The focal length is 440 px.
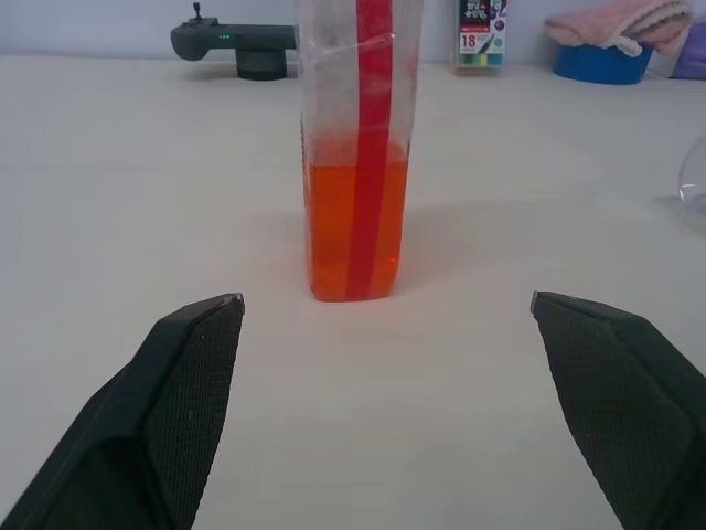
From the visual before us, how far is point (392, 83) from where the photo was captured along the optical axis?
0.160 m

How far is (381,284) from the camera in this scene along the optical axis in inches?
8.07

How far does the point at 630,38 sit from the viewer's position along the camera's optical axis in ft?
1.805

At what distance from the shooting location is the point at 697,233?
0.854ft

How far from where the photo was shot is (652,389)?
0.064m

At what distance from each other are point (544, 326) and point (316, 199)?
0.109 meters

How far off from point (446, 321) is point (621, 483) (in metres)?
0.125

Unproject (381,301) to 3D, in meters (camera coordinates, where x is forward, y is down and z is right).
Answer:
(0.205, 0.016, 0.013)

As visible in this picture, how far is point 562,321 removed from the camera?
0.090 metres

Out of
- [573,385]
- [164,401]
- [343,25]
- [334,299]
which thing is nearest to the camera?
[164,401]

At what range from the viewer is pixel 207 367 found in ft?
0.260

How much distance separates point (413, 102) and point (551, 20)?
23.34 inches

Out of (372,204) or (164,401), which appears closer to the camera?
(164,401)

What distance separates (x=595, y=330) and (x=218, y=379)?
7.1 cm

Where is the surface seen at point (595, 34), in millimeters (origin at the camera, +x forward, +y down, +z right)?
(548, -299, 310)

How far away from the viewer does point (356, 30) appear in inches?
5.90

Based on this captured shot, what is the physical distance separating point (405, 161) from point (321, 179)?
3.5cm

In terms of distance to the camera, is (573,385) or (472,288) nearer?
(573,385)

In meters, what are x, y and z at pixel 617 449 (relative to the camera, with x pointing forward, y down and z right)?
(0.071, 0.030, 0.044)

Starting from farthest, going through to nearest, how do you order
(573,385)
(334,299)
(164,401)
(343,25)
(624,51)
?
1. (624,51)
2. (334,299)
3. (343,25)
4. (573,385)
5. (164,401)

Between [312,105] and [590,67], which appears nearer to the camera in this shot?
[312,105]

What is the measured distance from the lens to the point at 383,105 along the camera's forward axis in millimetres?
164

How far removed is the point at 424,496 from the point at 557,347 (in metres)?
0.066
